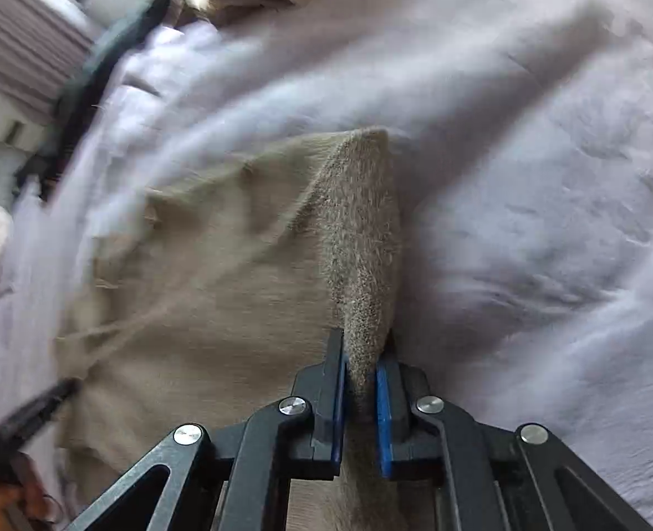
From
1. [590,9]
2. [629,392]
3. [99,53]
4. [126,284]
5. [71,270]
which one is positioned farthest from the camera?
[99,53]

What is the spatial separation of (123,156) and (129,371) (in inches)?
9.55

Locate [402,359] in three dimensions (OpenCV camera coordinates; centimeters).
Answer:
(2.7, 3.4, 11.7)

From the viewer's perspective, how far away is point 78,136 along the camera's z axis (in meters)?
0.560

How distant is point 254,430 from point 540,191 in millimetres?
114

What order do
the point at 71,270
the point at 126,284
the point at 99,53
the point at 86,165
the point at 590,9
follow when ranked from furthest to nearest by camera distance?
the point at 99,53 > the point at 86,165 > the point at 71,270 > the point at 126,284 > the point at 590,9

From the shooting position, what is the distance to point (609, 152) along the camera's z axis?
85mm

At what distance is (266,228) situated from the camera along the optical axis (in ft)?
0.517

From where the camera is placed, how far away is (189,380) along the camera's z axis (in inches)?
6.77

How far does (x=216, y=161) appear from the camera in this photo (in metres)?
0.202

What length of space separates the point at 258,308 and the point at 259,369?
2.7cm

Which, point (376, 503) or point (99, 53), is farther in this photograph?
point (99, 53)

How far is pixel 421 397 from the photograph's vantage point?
0.080 meters

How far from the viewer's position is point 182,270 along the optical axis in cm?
19.3

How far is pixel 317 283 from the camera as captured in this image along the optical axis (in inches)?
5.42

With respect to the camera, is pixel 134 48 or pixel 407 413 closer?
pixel 407 413

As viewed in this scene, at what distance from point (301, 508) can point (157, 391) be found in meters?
0.121

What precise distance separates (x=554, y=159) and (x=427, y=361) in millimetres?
86

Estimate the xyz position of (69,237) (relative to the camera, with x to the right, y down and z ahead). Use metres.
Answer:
(-0.412, -0.039, 0.429)

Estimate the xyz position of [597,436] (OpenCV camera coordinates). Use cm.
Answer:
(8.0, 5.4, 7.0)

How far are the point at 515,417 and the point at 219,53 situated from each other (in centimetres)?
39.2

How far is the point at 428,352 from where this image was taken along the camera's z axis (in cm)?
11.3
